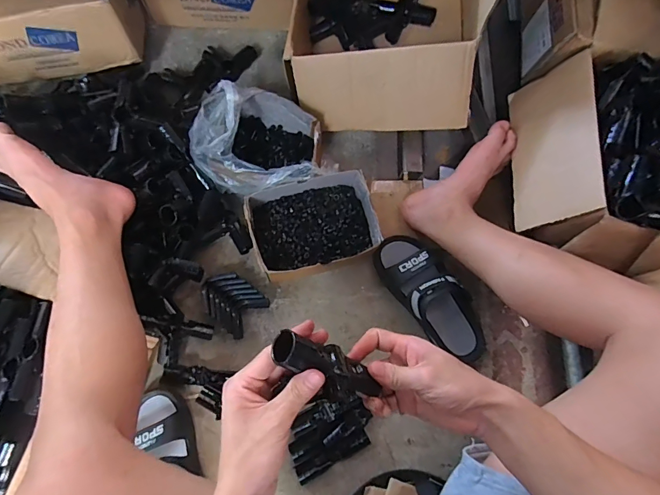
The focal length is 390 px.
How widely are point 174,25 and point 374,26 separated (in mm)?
436

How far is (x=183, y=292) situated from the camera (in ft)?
2.273

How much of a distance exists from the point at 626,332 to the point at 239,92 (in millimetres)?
661

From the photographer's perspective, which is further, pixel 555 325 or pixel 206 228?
pixel 206 228

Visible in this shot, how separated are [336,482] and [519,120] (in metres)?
0.687

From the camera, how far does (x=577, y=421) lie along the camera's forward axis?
43.3 centimetres

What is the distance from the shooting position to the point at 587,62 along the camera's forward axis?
0.616 m

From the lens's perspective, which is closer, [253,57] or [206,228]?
[206,228]

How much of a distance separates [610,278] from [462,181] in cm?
26.9

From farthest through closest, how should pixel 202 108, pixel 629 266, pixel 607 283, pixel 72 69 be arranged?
pixel 72 69, pixel 202 108, pixel 629 266, pixel 607 283

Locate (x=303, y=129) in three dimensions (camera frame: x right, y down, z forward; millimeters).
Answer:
(-54, -234, 768)

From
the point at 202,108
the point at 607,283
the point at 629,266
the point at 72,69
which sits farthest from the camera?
the point at 72,69

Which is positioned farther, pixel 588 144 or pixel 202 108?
pixel 202 108

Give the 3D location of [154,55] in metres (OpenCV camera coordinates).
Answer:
(-0.387, -0.422, 0.829)

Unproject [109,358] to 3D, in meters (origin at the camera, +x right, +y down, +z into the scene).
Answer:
(-0.273, 0.137, 0.463)

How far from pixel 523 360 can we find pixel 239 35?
89.0 centimetres

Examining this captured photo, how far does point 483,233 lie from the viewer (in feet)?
2.031

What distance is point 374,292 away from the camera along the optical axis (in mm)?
721

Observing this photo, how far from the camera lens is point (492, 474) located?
18.22 inches

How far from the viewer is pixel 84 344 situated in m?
0.453

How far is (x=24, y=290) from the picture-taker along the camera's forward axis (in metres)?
0.540

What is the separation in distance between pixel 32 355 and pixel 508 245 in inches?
27.46

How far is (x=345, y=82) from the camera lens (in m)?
0.691
